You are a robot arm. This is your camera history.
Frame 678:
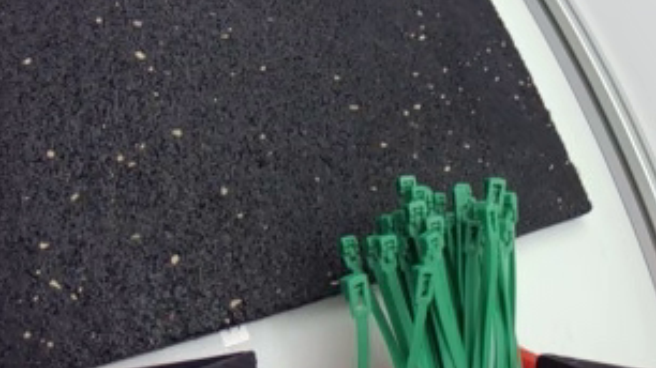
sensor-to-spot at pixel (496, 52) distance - 41 cm.
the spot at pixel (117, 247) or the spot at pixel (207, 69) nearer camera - The spot at pixel (117, 247).
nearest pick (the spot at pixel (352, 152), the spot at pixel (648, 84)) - The spot at pixel (352, 152).
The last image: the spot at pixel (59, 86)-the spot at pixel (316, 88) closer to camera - The spot at pixel (59, 86).
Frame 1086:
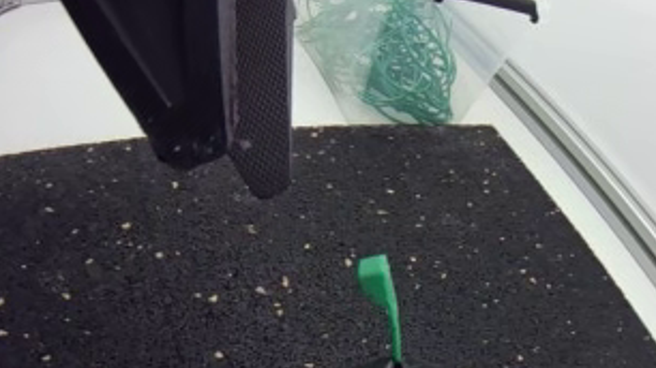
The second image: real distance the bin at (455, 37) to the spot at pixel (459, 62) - 4 cm.
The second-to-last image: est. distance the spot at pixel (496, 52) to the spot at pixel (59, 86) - 35 cm.
